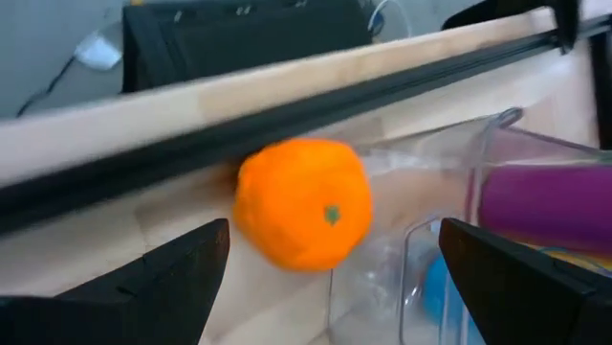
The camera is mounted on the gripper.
Q1. Fingertips: closer than 3in to the orange? (Y/N)
A1. Y.

